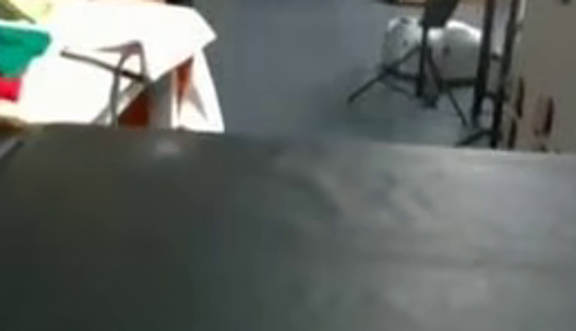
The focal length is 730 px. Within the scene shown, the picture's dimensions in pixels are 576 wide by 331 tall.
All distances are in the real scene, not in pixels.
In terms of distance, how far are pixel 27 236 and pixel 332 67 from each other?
11.517 feet

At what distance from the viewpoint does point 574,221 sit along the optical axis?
0.495 m

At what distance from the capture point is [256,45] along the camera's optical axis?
168.68 inches

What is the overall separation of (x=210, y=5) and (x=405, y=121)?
2591mm

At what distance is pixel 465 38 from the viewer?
3.630 metres

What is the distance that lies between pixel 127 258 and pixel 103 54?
1.613 ft

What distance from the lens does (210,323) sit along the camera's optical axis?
37.4cm

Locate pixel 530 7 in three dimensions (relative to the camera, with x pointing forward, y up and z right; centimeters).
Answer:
(178.2, 38.7, 59.8)

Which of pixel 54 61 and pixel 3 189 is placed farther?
pixel 54 61

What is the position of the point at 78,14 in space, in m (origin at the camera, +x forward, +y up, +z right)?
(1.055, 0.211, -0.291)

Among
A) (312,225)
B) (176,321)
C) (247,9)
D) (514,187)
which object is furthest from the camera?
(247,9)

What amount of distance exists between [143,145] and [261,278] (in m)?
0.223

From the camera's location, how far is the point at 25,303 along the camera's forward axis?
388 millimetres

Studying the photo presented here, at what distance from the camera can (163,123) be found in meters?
1.185

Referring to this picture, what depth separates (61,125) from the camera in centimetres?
63.4

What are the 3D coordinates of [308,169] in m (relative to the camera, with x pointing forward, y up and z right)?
(0.564, -0.004, 0.016)

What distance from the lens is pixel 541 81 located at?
170.6 centimetres

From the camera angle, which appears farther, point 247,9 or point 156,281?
point 247,9

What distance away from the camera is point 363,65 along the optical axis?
3.973 m

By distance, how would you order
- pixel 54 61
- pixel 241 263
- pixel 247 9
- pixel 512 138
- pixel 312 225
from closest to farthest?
1. pixel 241 263
2. pixel 312 225
3. pixel 54 61
4. pixel 512 138
5. pixel 247 9

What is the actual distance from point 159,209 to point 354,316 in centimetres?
17.1

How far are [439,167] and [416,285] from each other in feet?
0.585

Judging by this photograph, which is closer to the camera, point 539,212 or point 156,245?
point 156,245
